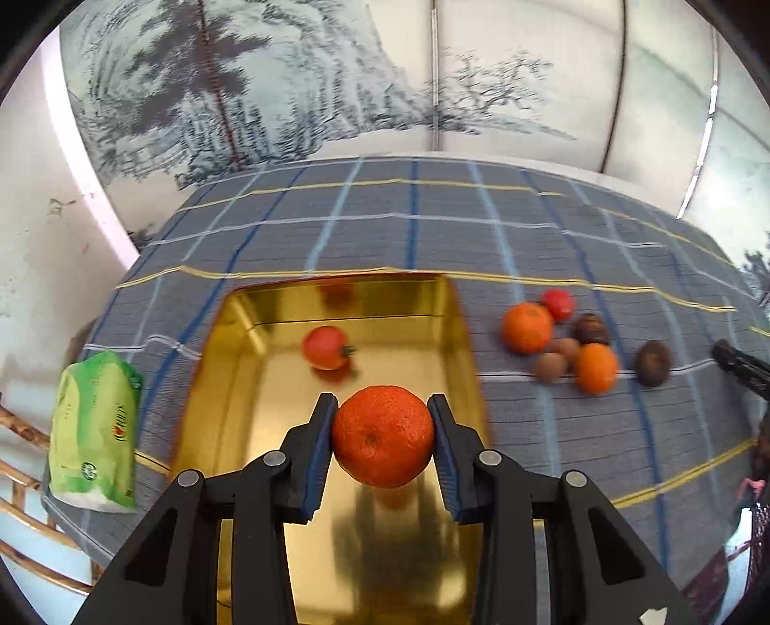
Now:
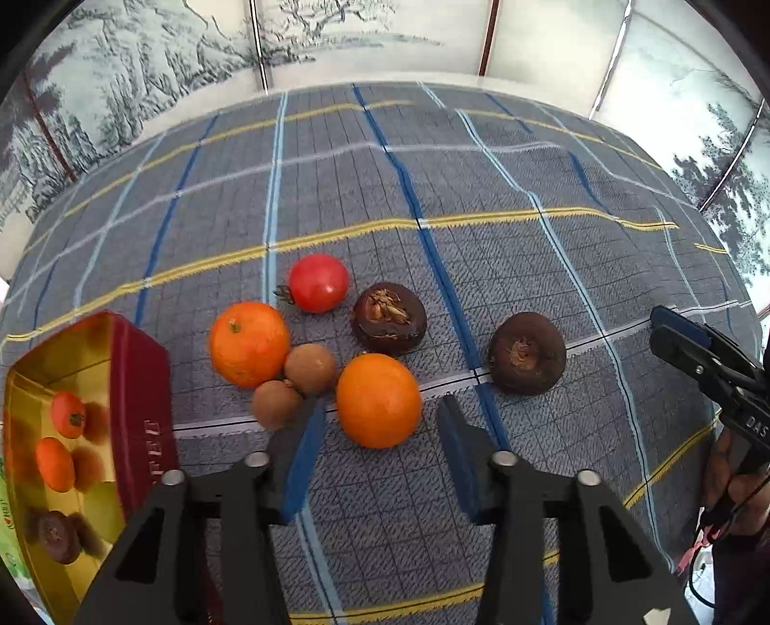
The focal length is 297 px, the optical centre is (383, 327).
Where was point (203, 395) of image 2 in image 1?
[482, 355]
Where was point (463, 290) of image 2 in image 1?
[619, 328]
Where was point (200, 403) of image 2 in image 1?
[480, 359]
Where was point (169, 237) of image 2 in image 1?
[421, 247]
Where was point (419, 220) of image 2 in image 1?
[593, 284]
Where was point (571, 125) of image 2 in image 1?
[669, 226]
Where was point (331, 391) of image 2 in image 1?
[566, 364]
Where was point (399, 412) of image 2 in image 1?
[611, 370]
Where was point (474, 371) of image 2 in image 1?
[627, 370]
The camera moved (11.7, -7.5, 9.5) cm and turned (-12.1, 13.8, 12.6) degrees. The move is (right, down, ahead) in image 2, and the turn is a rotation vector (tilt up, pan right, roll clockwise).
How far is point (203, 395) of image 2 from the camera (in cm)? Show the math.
Same point in image 1: (482, 355)
Lens distortion: too large to triangulate
Depth ≈ 13.7 cm
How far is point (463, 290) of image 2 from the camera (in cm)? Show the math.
Same point in image 1: (619, 328)
Lens distortion: too large to triangulate
Depth ≈ 17.1 cm
